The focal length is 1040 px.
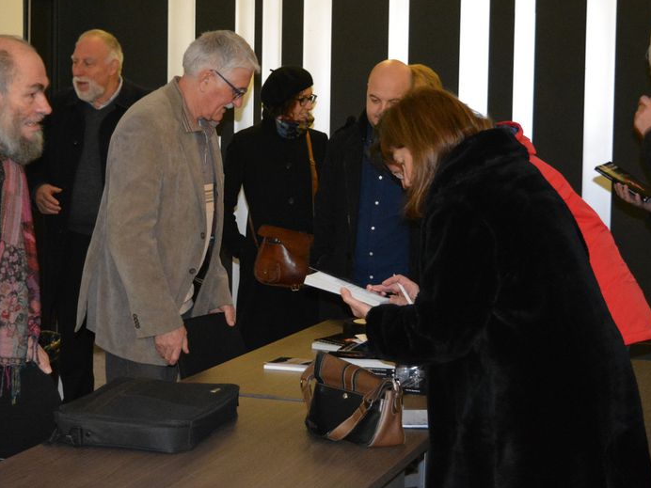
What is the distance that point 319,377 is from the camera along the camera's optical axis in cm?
268

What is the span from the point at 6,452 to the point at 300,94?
8.84 ft

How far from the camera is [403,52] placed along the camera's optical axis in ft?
24.5

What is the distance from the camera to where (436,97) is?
2518mm

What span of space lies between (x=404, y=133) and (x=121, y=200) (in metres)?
1.13

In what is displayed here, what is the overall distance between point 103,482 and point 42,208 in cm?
337

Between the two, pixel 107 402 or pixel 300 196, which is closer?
pixel 107 402

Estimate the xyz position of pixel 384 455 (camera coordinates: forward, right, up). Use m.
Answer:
(2.52, 0.14, -0.51)

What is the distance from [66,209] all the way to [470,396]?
3580mm

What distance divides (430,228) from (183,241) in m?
1.28

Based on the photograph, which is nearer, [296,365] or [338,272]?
[296,365]

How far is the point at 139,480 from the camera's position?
7.42ft

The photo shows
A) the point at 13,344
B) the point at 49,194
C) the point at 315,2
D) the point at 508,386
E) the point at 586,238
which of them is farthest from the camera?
the point at 315,2

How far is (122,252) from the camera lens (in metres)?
3.23

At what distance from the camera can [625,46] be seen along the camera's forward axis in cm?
718

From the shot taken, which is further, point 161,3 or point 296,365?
point 161,3

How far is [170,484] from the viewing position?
2239mm

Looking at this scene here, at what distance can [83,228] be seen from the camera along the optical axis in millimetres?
5385

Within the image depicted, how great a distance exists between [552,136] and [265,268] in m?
3.47

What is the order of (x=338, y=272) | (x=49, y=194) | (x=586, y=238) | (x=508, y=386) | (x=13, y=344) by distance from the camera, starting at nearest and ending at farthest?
1. (x=508, y=386)
2. (x=13, y=344)
3. (x=586, y=238)
4. (x=338, y=272)
5. (x=49, y=194)

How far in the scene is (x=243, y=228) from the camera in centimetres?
792

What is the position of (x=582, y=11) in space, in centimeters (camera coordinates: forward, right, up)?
(720, 177, 160)

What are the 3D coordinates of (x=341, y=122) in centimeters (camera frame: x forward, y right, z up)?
(753, 11, 88)
